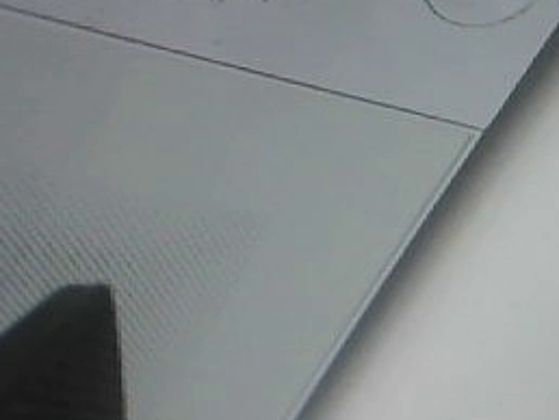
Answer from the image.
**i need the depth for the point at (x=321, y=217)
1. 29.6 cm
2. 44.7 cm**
1

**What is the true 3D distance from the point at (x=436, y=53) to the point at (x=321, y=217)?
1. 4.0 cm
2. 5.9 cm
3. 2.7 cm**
2

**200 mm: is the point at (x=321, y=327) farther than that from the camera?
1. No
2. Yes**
2

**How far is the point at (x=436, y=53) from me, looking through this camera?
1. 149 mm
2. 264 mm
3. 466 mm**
2

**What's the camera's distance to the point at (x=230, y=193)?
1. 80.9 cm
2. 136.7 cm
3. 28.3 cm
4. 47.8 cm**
3

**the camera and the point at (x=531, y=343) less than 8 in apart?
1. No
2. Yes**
1

